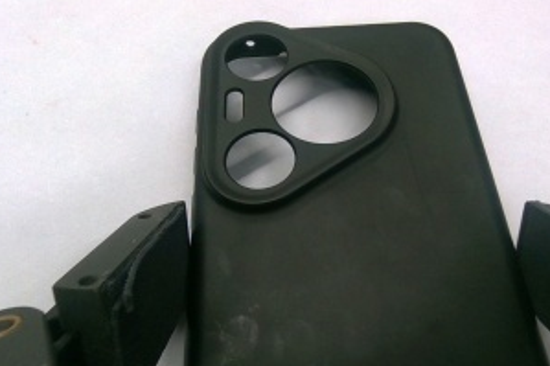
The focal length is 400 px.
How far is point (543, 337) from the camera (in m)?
0.084
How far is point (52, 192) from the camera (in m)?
0.112
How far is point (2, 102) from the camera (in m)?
0.127
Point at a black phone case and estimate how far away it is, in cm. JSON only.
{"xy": [363, 333], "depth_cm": 7.7}
